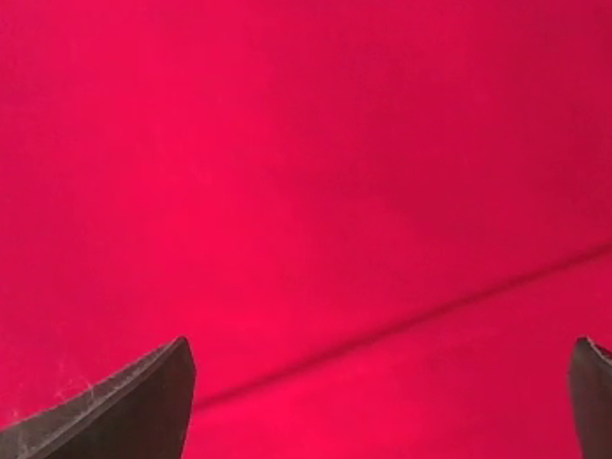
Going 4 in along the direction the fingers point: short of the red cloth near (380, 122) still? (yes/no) Yes.
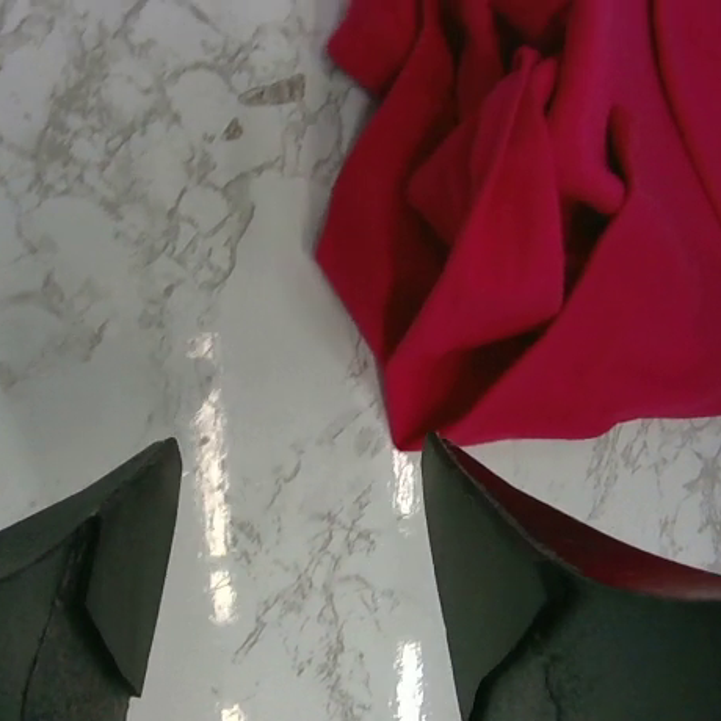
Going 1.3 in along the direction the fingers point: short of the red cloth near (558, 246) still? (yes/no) Yes.
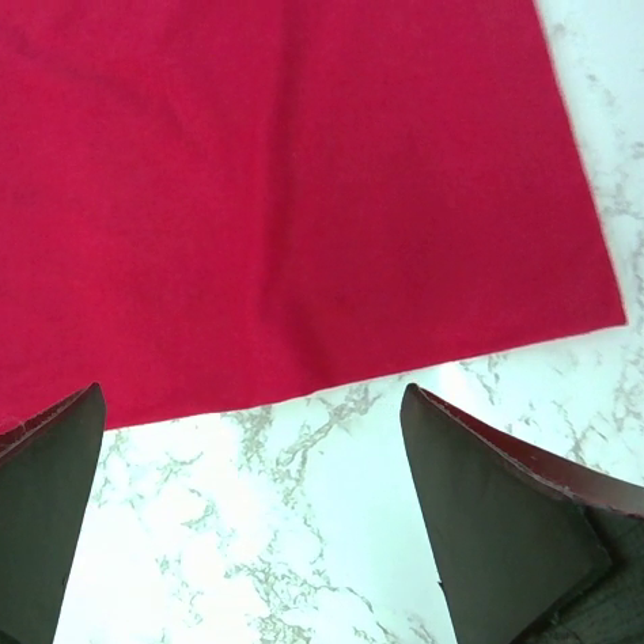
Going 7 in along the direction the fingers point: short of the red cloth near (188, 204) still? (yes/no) No.
